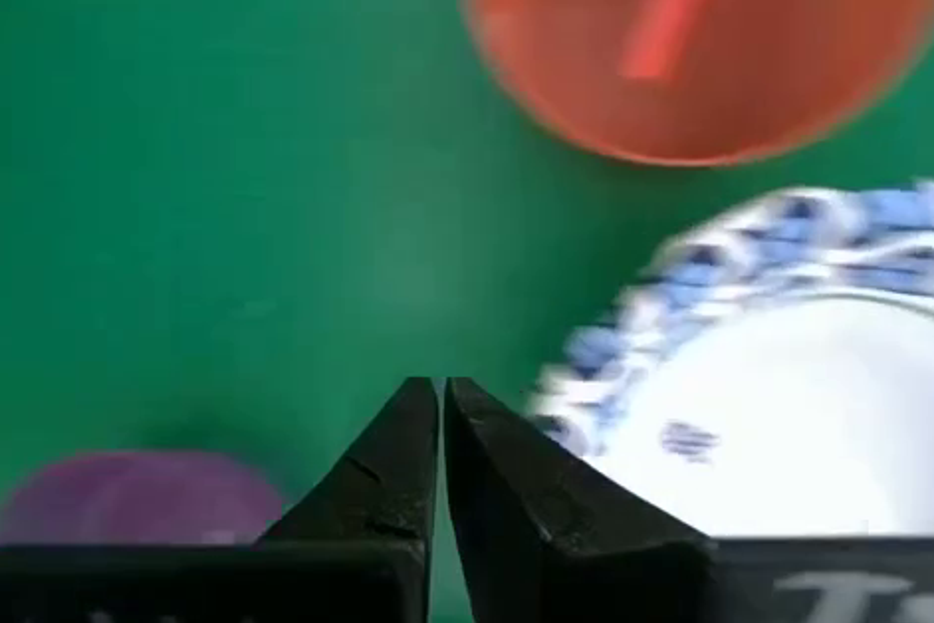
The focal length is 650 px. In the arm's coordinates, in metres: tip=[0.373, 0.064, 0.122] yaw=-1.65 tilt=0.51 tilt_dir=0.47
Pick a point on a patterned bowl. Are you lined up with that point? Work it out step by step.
Patterned bowl: pixel (790, 364)
Spot straight below the gripper: (515, 383)
Error right in the picture: about 0.085 m
Error up in the picture: about 0.008 m
Picture right, in the arm's axes = (cos(yaw), sin(yaw)) = (cos(-1.65), sin(-1.65)) = (-0.079, -0.997)
Picture up, in the arm's axes = (-sin(yaw), cos(yaw)) = (0.997, -0.079)
Move = error right * picture right + error up * picture up = 0.085 * (-0.079, -0.997) + 0.008 * (0.997, -0.079) = (0.001, -0.085) m
Target = tip + move = (0.373, 0.064) + (0.001, -0.085) = (0.374, -0.021) m
Distance to move = sqrt(0.001^2 + (-0.085)^2) = 0.085 m
Lined up (within 0.02 m)? 0.085 >= 0.02, so no
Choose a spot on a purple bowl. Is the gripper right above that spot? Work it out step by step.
Purple bowl: pixel (135, 498)
Spot straight below the gripper: (515, 383)
Error right in the picture: about -0.140 m
Error up in the picture: about -0.045 m
Picture right, in the arm's axes = (cos(yaw), sin(yaw)) = (cos(-1.65), sin(-1.65)) = (-0.079, -0.997)
Picture up, in the arm's axes = (-sin(yaw), cos(yaw)) = (0.997, -0.079)
Move = error right * picture right + error up * picture up = -0.140 * (-0.079, -0.997) + (-0.045) * (0.997, -0.079) = (-0.034, 0.143) m
Target = tip + move = (0.373, 0.064) + (-0.034, 0.143) = (0.339, 0.207) m
Distance to move = sqrt((-0.034)^2 + 0.143^2) = 0.147 m
Lined up (within 0.02 m)? 0.147 >= 0.02, so no
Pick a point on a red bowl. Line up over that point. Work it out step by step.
Red bowl: pixel (710, 38)
Spot straight below the gripper: (515, 383)
Error right in the picture: about 0.064 m
Error up in the picture: about 0.113 m
Picture right, in the arm's axes = (cos(yaw), sin(yaw)) = (cos(-1.65), sin(-1.65)) = (-0.079, -0.997)
Picture up, in the arm's axes = (-sin(yaw), cos(yaw)) = (0.997, -0.079)
Move = error right * picture right + error up * picture up = 0.064 * (-0.079, -0.997) + 0.113 * (0.997, -0.079) = (0.108, -0.073) m
Target = tip + move = (0.373, 0.064) + (0.108, -0.073) = (0.481, -0.009) m
Distance to move = sqrt(0.108^2 + (-0.073)^2) = 0.130 m
Lined up before the move (within 0.02 m)? 0.130 >= 0.02, so no
